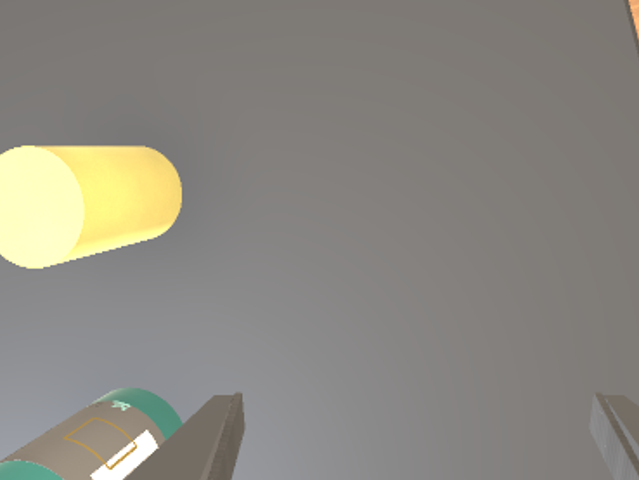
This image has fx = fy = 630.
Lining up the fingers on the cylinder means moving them 4.1 inches to the left and 0.9 inches up.
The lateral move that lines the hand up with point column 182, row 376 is 3.5 inches to the left.
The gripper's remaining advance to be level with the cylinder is 2.9 inches.
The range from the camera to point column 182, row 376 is 10.7 inches.
